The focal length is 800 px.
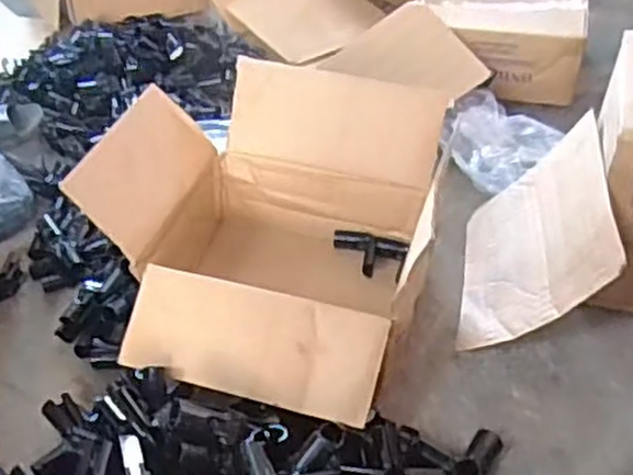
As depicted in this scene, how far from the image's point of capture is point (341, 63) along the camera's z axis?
1.542 metres

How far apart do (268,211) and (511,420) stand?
47.8cm

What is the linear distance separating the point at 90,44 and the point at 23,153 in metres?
0.337

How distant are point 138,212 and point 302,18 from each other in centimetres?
104.4

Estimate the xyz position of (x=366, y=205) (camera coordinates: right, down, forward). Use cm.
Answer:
(7.5, -4.7, 121.3)

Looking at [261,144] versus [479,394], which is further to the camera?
[261,144]

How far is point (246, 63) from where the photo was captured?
47.61 inches

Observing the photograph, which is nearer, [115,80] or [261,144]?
[261,144]

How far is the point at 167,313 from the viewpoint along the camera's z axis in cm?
96.4

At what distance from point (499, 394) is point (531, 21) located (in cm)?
86.4

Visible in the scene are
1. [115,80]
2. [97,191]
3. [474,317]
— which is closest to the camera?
[97,191]

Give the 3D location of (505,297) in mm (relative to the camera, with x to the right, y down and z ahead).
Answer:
(259, 84, 1115)

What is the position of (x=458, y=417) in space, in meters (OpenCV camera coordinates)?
(0.178, 0.227, 1.008)

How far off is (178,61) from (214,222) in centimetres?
55.8

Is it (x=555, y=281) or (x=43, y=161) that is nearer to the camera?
(x=555, y=281)

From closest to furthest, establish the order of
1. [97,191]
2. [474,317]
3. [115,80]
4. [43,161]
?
[97,191]
[474,317]
[43,161]
[115,80]

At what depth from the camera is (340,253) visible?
48.25 inches

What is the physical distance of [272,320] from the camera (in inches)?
37.56

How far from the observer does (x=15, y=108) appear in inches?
57.41

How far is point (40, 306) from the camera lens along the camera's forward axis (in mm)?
1163

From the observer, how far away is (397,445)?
926 mm

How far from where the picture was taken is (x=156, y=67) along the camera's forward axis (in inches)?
64.99

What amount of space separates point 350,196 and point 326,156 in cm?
7.1
